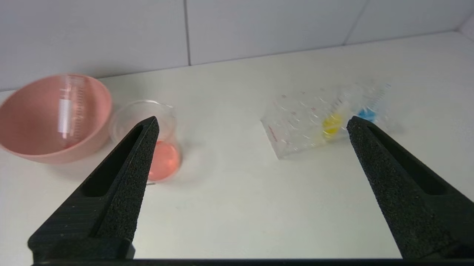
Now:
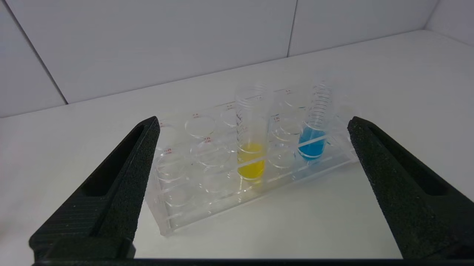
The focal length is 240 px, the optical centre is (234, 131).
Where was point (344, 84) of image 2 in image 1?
[384, 74]
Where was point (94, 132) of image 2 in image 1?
[216, 89]
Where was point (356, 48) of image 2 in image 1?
[398, 43]
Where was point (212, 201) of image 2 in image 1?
[300, 143]
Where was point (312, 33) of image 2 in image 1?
[367, 29]
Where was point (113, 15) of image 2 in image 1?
[242, 9]
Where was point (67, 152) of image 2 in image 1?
[202, 100]
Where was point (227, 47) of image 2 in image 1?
[305, 35]
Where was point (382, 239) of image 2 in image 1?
hidden
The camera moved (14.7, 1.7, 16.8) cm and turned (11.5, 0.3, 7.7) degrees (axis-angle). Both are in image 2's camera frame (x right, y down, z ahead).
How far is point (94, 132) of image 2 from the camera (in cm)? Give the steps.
In image 1: (216, 89)
Lens distortion: small
Corrected for the turn = (216, 89) rotated by (-11.5, -0.3, -7.7) degrees = (213, 140)
Parallax in x = 213 − 94 = 119 px
Pixels from centre = 213 − 234 = -21 px
Depth = (focal length × move right − pixels from centre × move ahead) / parallax = (240 × 14.7 − (-21) × 16.8) / 119 = (3528 − (-352.8)) / 119 = 3880.8 / 119 = 32.6 cm
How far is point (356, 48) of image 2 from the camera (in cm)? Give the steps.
In image 1: (398, 43)
Lens distortion: small
Corrected for the turn = (398, 43) rotated by (-11.5, -0.3, -7.7) degrees = (377, 75)
Parallax in y = 75 − 48 = 27 px
Pixels from centre = 75 − 131 = -56 px
Depth = (focal length × move down − pixels from centre × move ahead) / parallax = (240 × 1.7 − (-56) × 16.8) / 27 = (408 − (-940.8)) / 27 = 1348.8 / 27 = 50.0 cm
